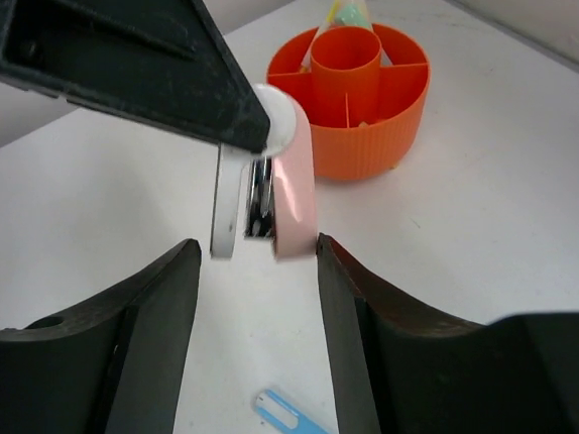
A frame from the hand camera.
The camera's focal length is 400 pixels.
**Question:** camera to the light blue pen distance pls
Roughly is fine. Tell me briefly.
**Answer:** From the viewpoint of this photo, the light blue pen is 12 inches away.

